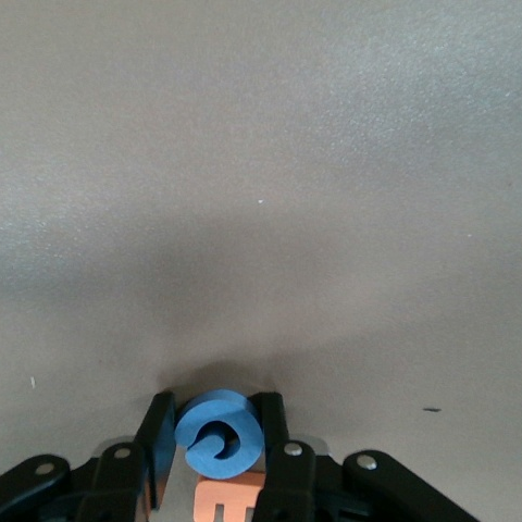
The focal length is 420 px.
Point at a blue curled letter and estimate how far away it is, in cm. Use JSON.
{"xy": [219, 436], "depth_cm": 15.3}
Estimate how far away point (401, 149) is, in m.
0.137
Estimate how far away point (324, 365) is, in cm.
15.2
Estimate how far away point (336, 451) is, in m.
0.159
